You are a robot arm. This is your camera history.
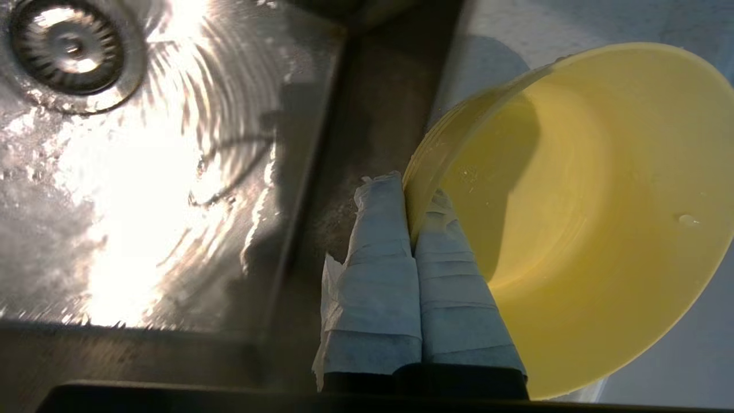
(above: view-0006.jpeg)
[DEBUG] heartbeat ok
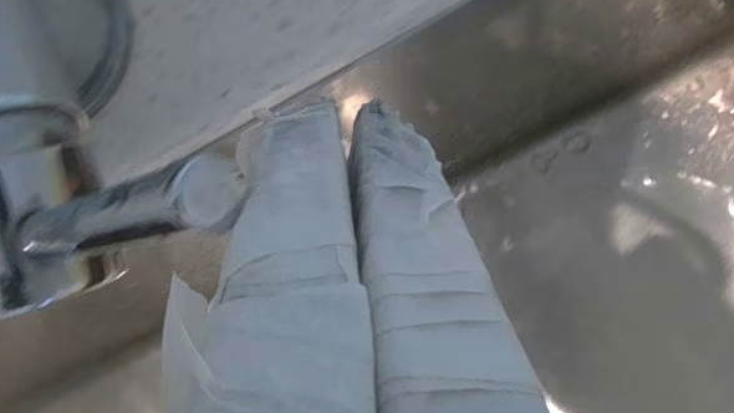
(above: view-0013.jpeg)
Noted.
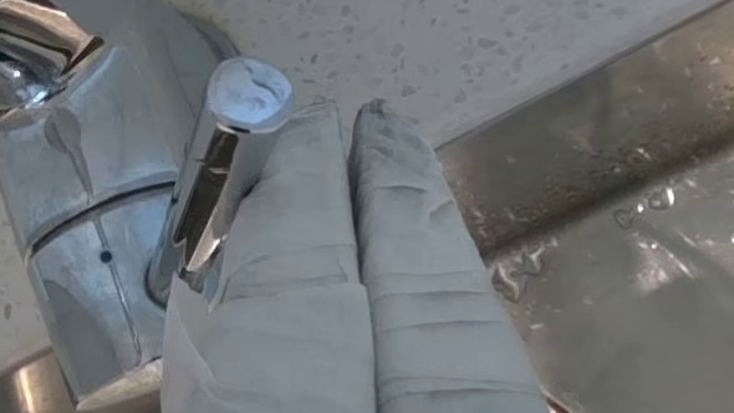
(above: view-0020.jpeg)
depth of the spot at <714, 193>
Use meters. 0.428
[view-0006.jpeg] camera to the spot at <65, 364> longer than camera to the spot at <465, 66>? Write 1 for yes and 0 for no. 1
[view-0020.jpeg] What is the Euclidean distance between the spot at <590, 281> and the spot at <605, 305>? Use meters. 0.014
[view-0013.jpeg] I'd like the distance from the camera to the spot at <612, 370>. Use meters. 0.420
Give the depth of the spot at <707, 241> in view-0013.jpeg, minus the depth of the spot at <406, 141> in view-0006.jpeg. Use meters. 0.147
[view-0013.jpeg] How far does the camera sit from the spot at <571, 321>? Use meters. 0.426
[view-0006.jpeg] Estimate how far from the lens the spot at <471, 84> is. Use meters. 0.226
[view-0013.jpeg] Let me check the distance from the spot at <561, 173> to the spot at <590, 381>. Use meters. 0.106
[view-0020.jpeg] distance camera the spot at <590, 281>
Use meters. 0.437
